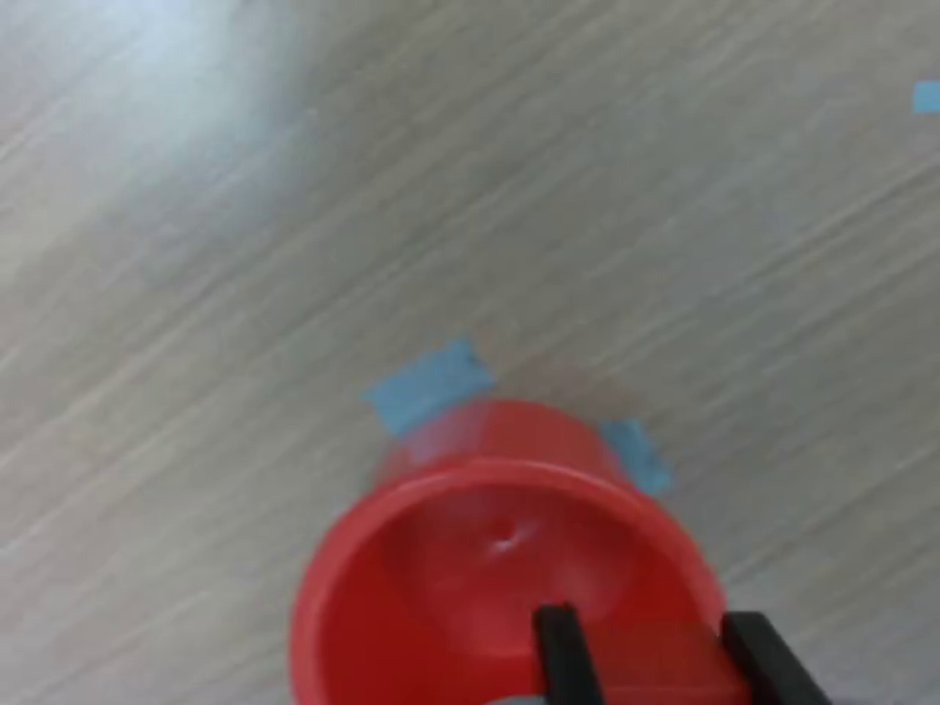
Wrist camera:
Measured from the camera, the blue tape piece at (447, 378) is 26 cm away.
